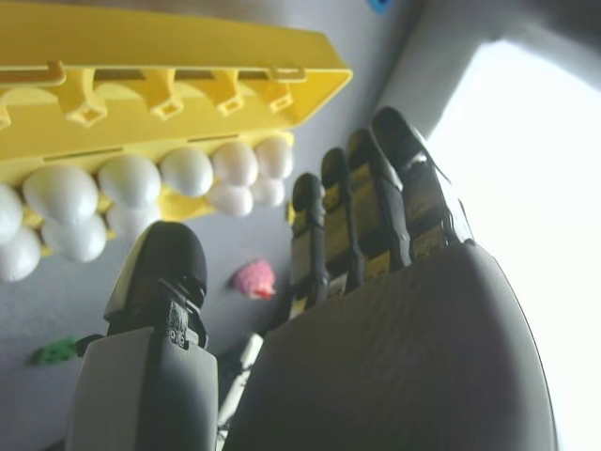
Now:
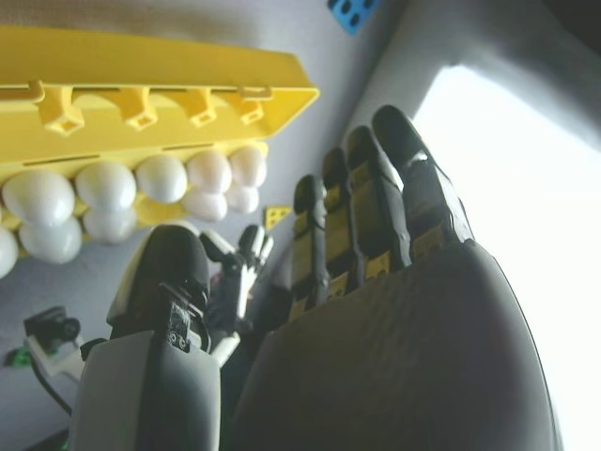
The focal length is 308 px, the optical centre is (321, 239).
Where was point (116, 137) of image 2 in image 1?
[140, 128]
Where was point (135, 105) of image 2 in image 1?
[160, 92]
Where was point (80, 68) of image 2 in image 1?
[102, 48]
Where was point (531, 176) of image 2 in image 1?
[582, 161]
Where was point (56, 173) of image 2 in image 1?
[78, 168]
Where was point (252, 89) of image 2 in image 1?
[284, 71]
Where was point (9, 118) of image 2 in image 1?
[28, 110]
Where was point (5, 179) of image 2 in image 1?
[25, 175]
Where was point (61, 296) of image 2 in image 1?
[87, 294]
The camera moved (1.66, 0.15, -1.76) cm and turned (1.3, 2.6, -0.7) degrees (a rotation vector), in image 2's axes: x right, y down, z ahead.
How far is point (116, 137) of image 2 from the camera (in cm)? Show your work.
Same point in image 1: (140, 128)
Lens distortion: small
Corrected for the turn = (140, 128) rotated by (-1.3, -2.6, 0.7) degrees = (124, 131)
Shift in x = 124 - 116 = 8 px, too small to triangulate
Depth by eye ~ 22.6 cm
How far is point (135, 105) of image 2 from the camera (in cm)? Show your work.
Same point in image 1: (160, 92)
Lens distortion: small
Corrected for the turn = (160, 92) rotated by (-1.3, -2.6, 0.7) degrees = (145, 95)
Shift in x = 145 - 135 = 10 px
Pixels from centre = 145 - 321 = -176 px
Depth = (focal length * move right - pixels from centre * move ahead) / shift = (308 * 1.66 - (-176) * (-1.76)) / 10 = (511.28 - 309.76) / 10 = 201.52 / 10 = 20.2 cm
